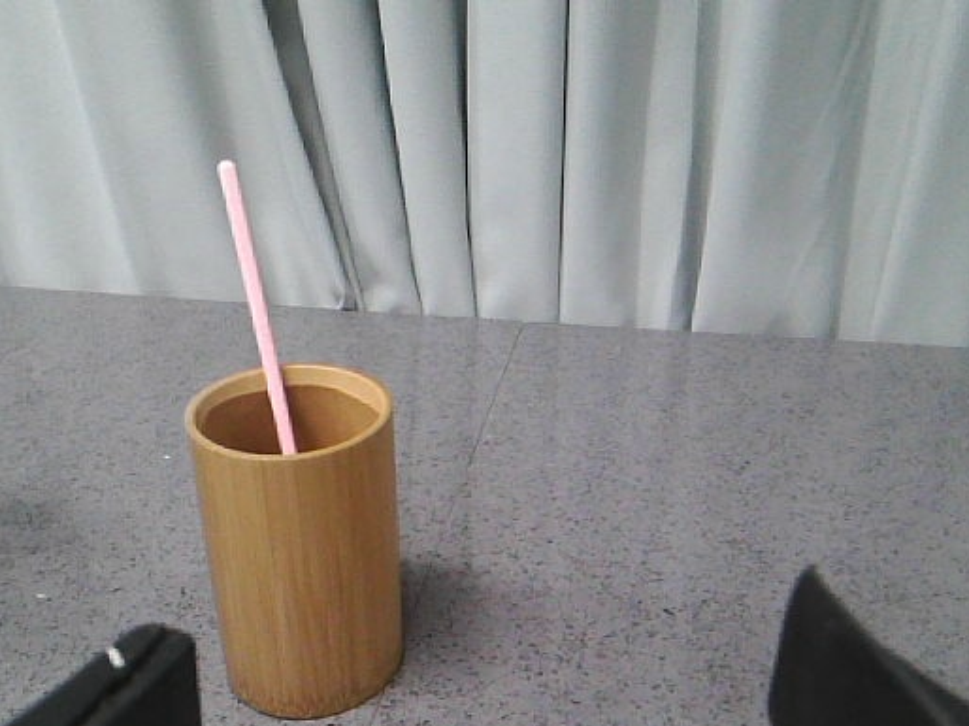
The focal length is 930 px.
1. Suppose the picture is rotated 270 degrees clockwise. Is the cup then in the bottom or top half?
bottom
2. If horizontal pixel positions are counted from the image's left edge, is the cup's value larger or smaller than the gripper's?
smaller
